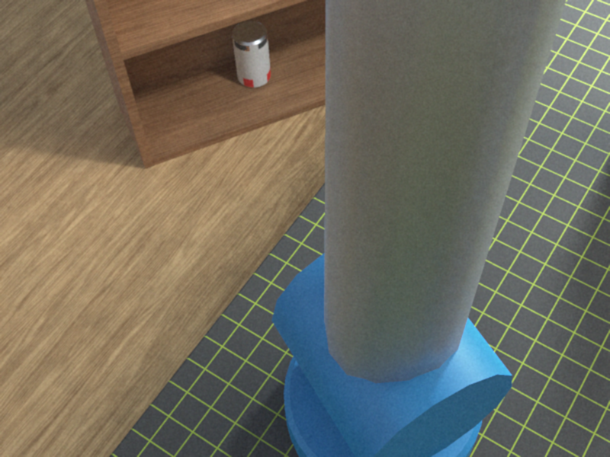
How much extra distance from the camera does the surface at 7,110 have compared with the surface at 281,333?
The surface at 7,110 is 1.147 metres farther back.
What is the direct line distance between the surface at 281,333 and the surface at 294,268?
Estimated: 0.147 metres.
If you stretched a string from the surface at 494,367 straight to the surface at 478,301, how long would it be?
About 0.179 metres.
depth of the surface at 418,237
The camera is 0.349 metres from the surface at 418,237.
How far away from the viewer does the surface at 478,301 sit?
It's 0.661 metres away.
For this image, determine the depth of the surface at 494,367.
Roughly 0.486 metres.
